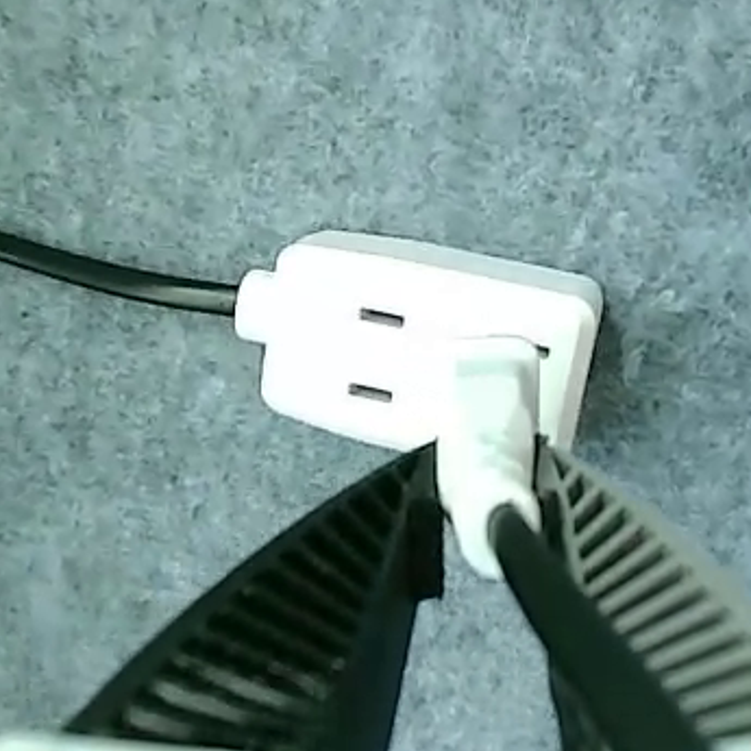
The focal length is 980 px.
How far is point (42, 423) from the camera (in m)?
0.180
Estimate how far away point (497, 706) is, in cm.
18.3
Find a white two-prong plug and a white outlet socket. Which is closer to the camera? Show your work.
White two-prong plug: pixel (484, 423), depth ≈ 12.7 cm
White outlet socket: pixel (382, 342), depth ≈ 15.0 cm
Compare the depths: 12.7 < 15.0
Answer: white two-prong plug
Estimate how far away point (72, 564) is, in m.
0.188
